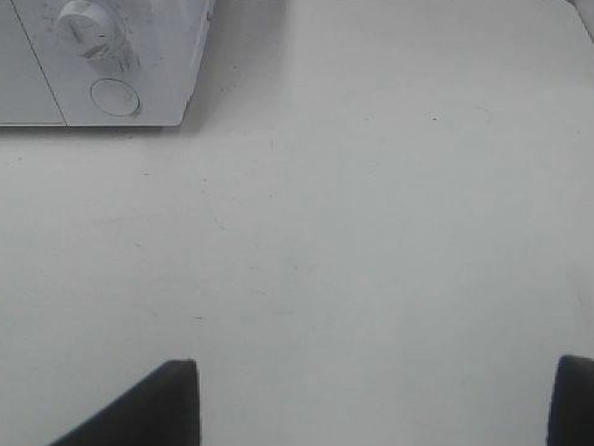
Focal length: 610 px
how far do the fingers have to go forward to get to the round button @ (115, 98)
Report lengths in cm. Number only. 39.7
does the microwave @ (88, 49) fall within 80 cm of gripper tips Yep.
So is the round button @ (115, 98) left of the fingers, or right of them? left
